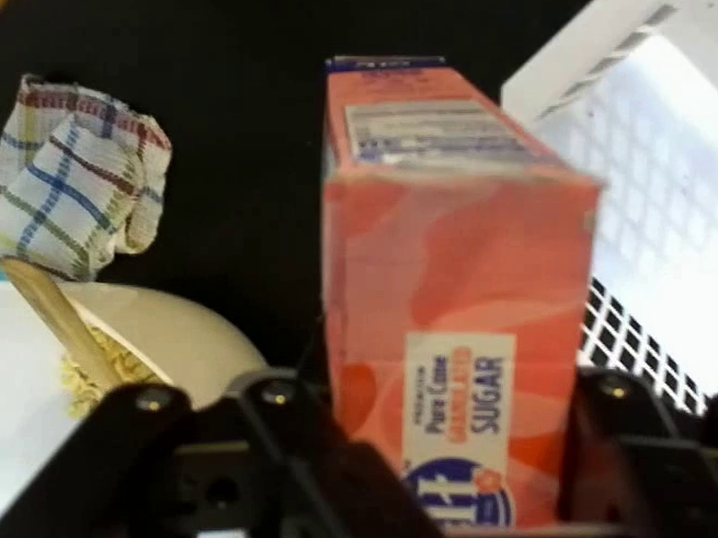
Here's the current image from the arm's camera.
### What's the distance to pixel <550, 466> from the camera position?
About 14.0 centimetres.

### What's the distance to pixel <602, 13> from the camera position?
About 32.1 centimetres.

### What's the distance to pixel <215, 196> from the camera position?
About 54.0 centimetres.

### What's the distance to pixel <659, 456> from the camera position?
About 10.7 centimetres.

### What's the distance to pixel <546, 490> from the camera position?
About 14.2 centimetres.

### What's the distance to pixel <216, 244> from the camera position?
About 55.3 centimetres.

